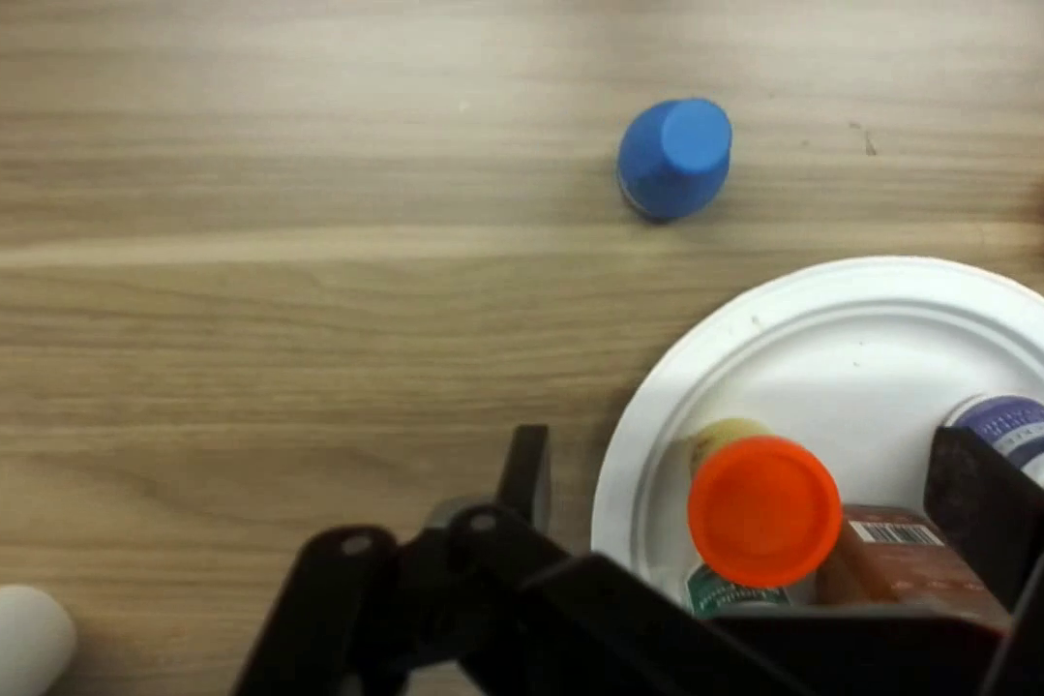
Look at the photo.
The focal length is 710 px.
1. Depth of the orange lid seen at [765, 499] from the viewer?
23.6 cm, roughly.
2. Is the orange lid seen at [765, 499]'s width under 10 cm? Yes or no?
Yes.
